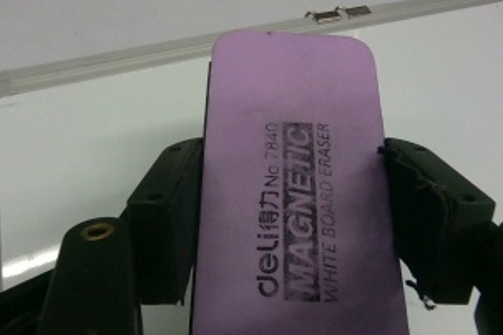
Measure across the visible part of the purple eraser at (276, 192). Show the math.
Physical size ≈ 4.4 cm
Edge pixels: (203, 192), (387, 192)
Size in pixels = 387 − 203 = 184 px
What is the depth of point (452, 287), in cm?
7.0
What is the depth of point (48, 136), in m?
0.19
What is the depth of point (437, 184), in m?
0.07
